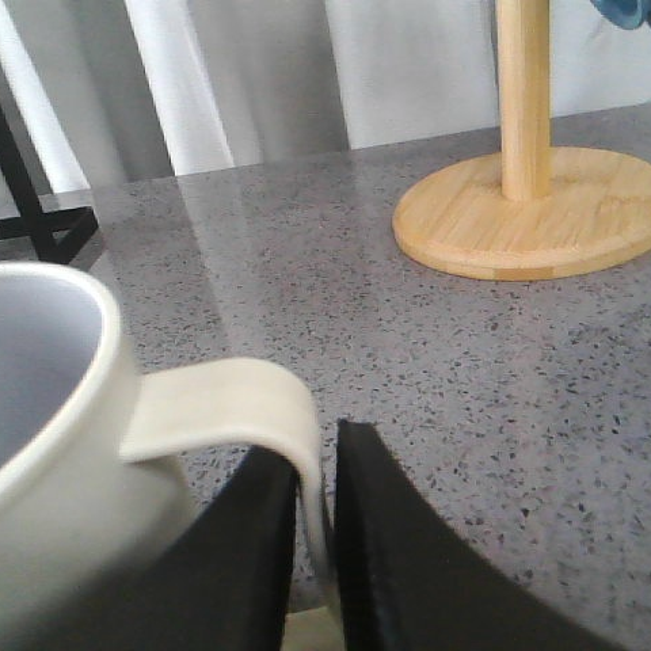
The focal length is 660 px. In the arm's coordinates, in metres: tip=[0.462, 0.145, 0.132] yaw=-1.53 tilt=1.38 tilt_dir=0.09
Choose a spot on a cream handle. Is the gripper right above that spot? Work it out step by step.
Cream handle: at (227, 400)
Where the gripper would land: (327, 492)
Gap right in the picture ≈ -0.006 m
Gap up in the picture ≈ -0.010 m, ignoring height (the point only appears above the landing spot because of the viewpoint)
Picture right, in the arm's axes = (cos(yaw), sin(yaw)) = (cos(-1.53), sin(-1.53)) = (0.041, -0.999)
Picture up, in the arm's axes = (-sin(yaw), cos(yaw)) = (0.999, 0.041)
Move = gap right * picture right + gap up * picture up = -0.006 * (0.041, -0.999) + (-0.010) * (0.999, 0.041) = (-0.010, 0.006) m
New position = tip + move = (0.462, 0.145) + (-0.010, 0.006) = (0.452, 0.151) m
Length of the move = sqrt((-0.010)^2 + 0.006^2) = 0.012 m
Lined up (within 0.02 m)? 0.012 < 0.02, so yes
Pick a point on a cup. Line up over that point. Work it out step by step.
Cup: at (34, 480)
Where the gripper would land: (327, 492)
Gap right in the picture ≈ -0.022 m
Gap up in the picture ≈ -0.030 m
Picture right, in the arm's axes = (cos(yaw), sin(yaw)) = (cos(-1.53), sin(-1.53)) = (0.041, -0.999)
Picture up, in the arm's axes = (-sin(yaw), cos(yaw)) = (0.999, 0.041)
Move = gap right * picture right + gap up * picture up = -0.022 * (0.041, -0.999) + (-0.030) * (0.999, 0.041) = (-0.031, 0.021) m
New position = tip + move = (0.462, 0.145) + (-0.031, 0.021) = (0.431, 0.166) m
Length of the move = sqrt((-0.031)^2 + 0.021^2) = 0.037 m
Already lined up (within 0.02 m)? 0.037 >= 0.02, so no
